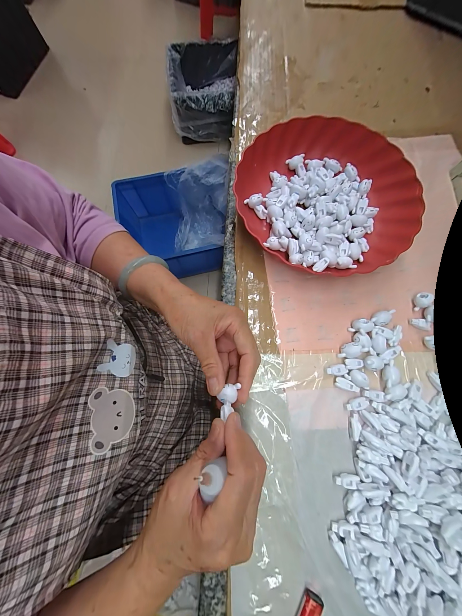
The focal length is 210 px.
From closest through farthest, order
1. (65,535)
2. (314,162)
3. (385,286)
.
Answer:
(65,535) < (385,286) < (314,162)

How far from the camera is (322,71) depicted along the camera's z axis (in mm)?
416

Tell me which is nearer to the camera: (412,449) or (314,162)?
(412,449)

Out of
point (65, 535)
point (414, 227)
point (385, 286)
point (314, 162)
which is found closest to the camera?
point (65, 535)

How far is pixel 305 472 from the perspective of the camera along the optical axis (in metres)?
0.24

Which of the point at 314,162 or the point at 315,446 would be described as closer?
the point at 315,446

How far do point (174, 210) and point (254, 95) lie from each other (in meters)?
0.84

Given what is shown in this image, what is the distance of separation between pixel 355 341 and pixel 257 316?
12.8 centimetres

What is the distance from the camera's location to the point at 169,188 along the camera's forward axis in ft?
3.31

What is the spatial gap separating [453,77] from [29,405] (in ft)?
2.72

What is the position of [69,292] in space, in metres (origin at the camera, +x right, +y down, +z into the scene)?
(-0.133, -0.013, 0.172)

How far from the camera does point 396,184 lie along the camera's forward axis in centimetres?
30.8

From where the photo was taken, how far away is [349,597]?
0.21 meters

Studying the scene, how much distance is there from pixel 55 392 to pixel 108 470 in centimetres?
8.7

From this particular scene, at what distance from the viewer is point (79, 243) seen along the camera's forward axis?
259 mm

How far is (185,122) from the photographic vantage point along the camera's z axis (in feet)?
3.99

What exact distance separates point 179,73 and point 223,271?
64.42 inches

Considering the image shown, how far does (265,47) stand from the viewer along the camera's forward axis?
44.0 cm

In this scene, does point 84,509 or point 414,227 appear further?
point 414,227

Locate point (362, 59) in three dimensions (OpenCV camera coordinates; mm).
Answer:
(262, -494, 415)

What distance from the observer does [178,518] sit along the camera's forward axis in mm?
149

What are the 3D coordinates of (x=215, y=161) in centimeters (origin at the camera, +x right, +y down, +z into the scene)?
(-6.9, -66.0, 94.1)

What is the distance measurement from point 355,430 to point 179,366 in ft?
0.83
